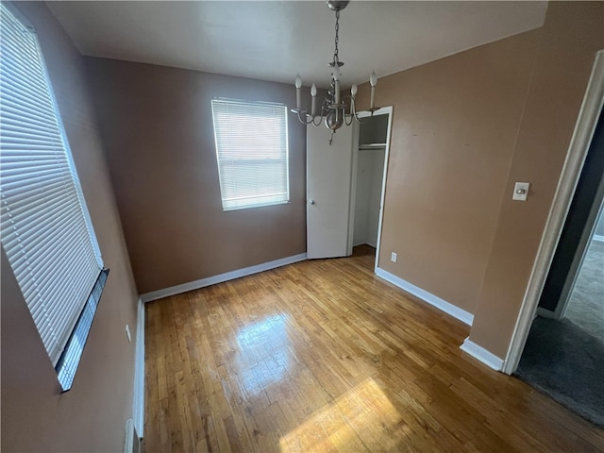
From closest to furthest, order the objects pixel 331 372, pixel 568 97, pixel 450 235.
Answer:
pixel 568 97, pixel 331 372, pixel 450 235

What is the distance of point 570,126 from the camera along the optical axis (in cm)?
131

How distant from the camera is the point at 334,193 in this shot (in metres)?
3.37

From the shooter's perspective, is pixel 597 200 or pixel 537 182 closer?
pixel 537 182

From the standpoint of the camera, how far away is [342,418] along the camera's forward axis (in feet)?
4.81

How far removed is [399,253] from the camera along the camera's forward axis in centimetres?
285

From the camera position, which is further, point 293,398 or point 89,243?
point 293,398

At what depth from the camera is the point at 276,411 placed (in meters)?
1.51

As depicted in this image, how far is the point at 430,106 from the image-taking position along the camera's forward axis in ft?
7.43

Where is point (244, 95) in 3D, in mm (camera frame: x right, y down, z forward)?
(-641, -1468, 2674)

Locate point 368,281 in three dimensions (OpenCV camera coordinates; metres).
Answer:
(0.84, 0.70, 3.01)

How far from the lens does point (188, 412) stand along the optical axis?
1512 mm

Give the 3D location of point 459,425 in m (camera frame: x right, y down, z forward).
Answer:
(0.94, 1.19, 1.42)

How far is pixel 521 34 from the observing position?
1.66 m

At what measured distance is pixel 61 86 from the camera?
1382 millimetres

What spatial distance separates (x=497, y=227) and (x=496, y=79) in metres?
1.15

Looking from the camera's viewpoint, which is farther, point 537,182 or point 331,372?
point 331,372

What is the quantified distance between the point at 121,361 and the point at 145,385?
1.38 ft

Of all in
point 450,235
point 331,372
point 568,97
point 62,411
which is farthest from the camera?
point 450,235

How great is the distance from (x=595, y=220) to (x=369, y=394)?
2.42m

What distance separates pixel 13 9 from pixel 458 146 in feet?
9.24

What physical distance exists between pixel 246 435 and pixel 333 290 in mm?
1669

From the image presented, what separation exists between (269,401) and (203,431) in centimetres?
41
